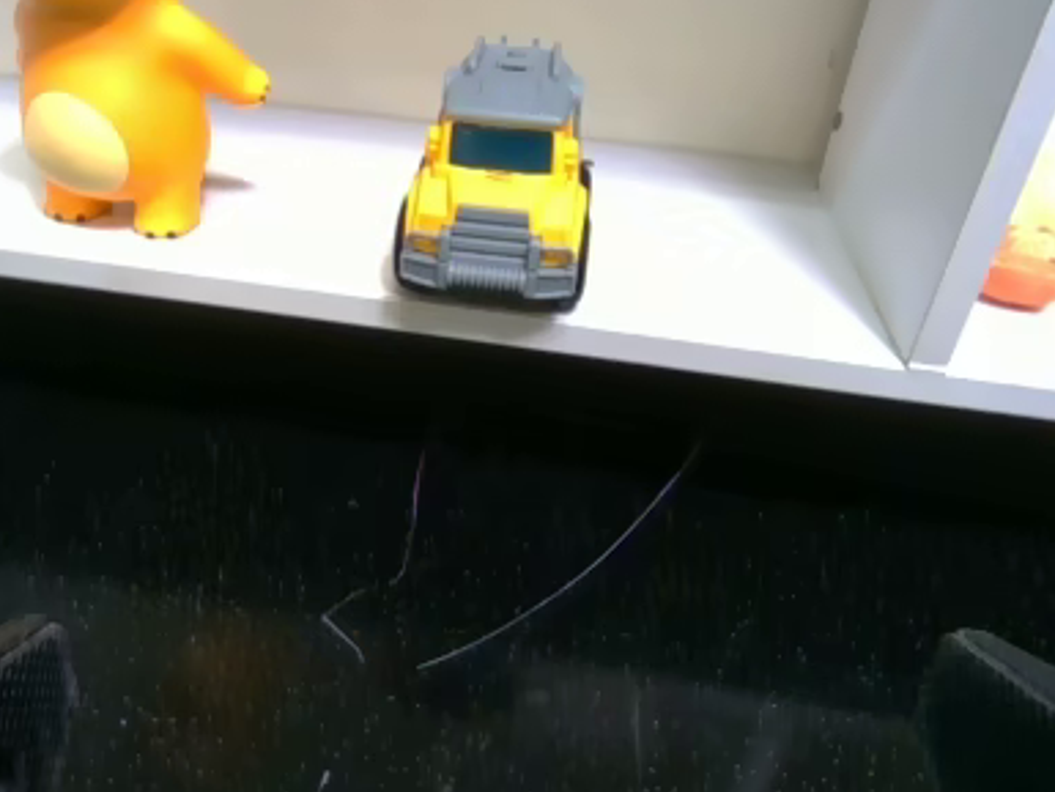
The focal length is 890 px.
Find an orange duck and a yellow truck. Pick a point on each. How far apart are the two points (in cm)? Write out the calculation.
Orange duck: at (108, 56), depth ≈ 29.7 cm
Yellow truck: at (505, 179), depth ≈ 27.5 cm
Gap in the image plane ≈ 14.0 cm
Depth gap = 29.7 - 27.5 = 2.2 cm
Distance = √(gap in the image plane² + depth gap²) = √(14.0² + 2.2²) = 14.2 cm
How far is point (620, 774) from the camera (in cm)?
26.3
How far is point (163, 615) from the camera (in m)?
0.30
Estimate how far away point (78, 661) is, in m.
0.29
